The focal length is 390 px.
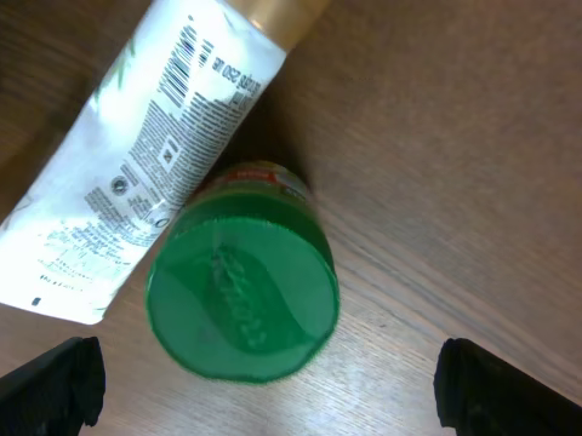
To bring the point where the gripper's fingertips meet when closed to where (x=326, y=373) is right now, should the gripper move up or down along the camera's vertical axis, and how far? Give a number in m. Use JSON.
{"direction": "down", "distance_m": 0.062}

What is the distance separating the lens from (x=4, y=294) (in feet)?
0.59

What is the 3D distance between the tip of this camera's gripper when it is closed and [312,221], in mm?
60

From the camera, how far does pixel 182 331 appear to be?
132mm

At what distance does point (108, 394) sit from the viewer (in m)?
0.25

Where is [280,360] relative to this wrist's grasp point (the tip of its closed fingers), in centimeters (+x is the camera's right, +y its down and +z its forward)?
(0.3, 1.5, 4.2)

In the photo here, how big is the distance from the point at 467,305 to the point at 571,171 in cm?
8.8

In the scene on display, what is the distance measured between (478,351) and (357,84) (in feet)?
0.45

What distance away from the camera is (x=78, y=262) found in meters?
0.17

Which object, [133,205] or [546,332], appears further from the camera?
[546,332]

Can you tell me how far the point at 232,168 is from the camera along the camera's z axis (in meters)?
0.18

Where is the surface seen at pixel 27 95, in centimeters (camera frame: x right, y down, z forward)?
(-12.8, -6.0, 18.1)

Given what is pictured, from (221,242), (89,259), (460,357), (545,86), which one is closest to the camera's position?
(460,357)

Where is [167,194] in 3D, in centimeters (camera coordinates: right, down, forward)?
(-5.1, -1.0, 16.0)

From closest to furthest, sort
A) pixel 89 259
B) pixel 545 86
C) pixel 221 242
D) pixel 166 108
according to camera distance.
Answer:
pixel 221 242 < pixel 166 108 < pixel 89 259 < pixel 545 86

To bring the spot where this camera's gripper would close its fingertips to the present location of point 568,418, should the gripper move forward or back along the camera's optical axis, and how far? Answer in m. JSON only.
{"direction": "back", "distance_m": 0.033}

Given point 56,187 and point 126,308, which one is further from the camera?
point 126,308

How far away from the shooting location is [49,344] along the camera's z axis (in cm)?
23.2

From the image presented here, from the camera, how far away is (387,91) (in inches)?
7.47

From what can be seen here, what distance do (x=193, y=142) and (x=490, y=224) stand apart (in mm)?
161

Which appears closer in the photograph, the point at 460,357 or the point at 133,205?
the point at 460,357

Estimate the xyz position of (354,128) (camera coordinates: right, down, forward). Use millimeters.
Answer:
(31, -44, 195)

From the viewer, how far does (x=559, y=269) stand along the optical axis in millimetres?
227

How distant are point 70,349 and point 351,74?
0.526 ft

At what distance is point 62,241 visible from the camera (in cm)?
16.8

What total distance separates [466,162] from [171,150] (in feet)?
0.47

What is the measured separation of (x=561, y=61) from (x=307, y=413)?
24.0 centimetres
